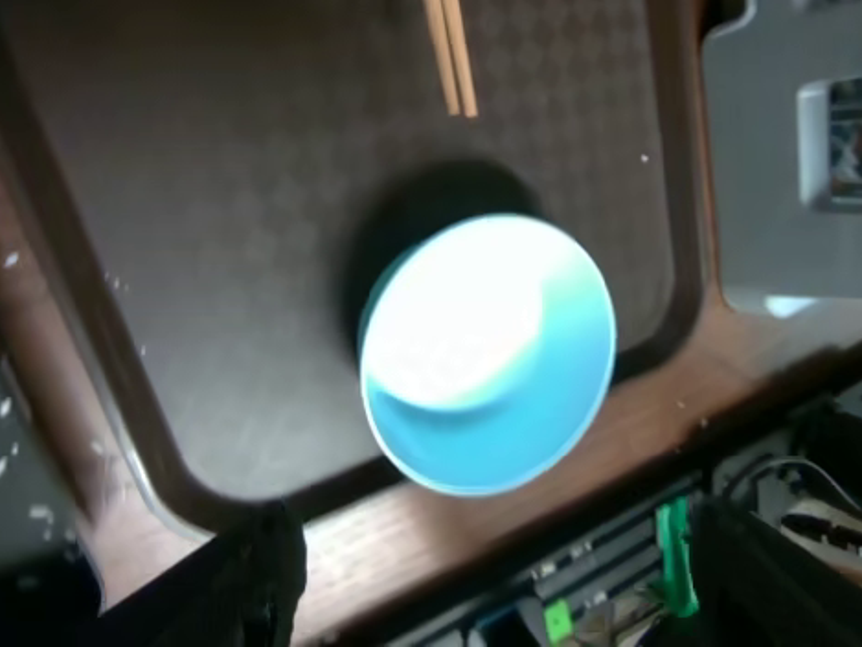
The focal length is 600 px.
[request] Find the left/right offset of the black tray located at (215,113) relative to the tips of the gripper.
[reply] Left by 0.104 metres.
[request] How far ahead of your fingertips is the black tray located at (215,113), counting only the way the gripper faces?
[reply] Approx. 0.165 metres.
[request] Estimate the straight-line distance from the gripper tips to the light-blue cup.
[reply] Approx. 0.207 metres.
[request] What vertical jog, in the gripper's frame, puts the fingertips in line with the black tray located at (215,113)?
[reply] Up by 0.043 metres.
